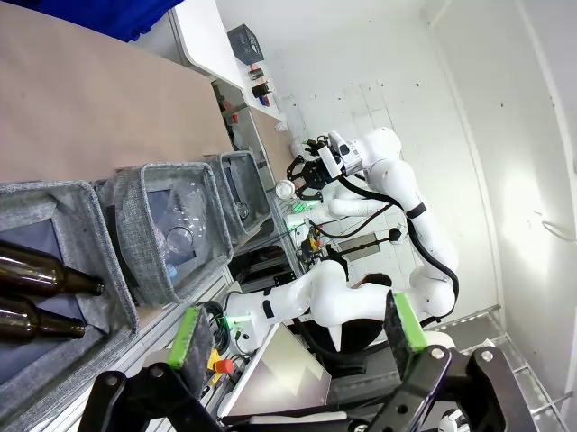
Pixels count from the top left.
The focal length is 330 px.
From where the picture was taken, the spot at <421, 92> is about 312 centimeters away.
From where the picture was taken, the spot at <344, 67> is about 323 centimeters away.
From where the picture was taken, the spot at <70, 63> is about 45 centimeters away.
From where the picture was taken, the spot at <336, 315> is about 87 centimeters away.
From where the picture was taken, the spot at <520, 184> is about 229 centimeters away.
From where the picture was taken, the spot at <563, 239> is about 179 centimeters away.
